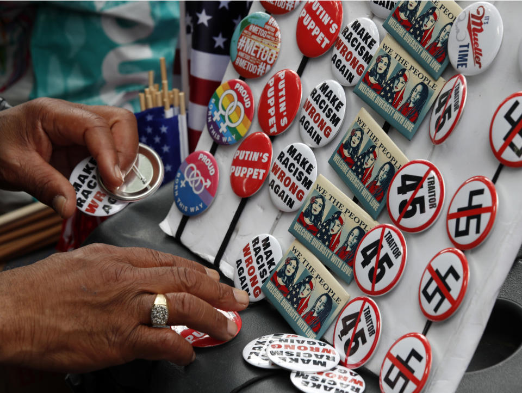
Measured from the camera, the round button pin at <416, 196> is 56cm away.
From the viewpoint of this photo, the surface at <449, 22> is 57cm away.
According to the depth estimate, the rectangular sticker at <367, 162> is 60cm from the camera.
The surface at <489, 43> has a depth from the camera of 54cm.
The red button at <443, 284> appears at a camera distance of 54cm.
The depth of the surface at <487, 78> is 54cm.
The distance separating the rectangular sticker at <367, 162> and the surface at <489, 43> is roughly 13cm.
